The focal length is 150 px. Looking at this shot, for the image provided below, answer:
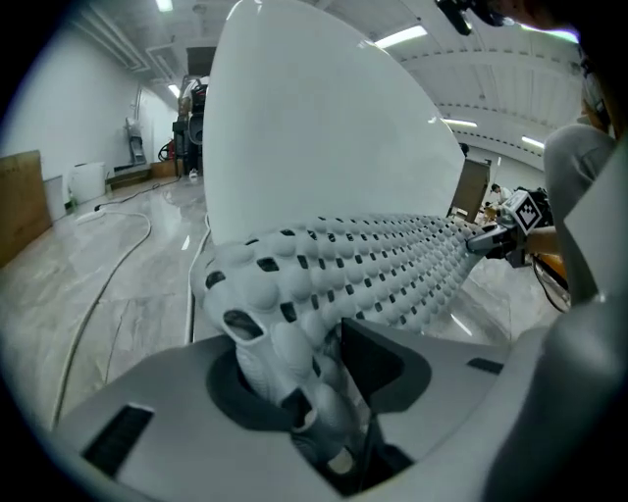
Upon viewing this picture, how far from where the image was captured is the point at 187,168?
1.398 metres

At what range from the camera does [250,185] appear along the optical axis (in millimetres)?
263

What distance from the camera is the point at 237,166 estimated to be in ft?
0.778

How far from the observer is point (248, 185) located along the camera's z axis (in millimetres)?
261
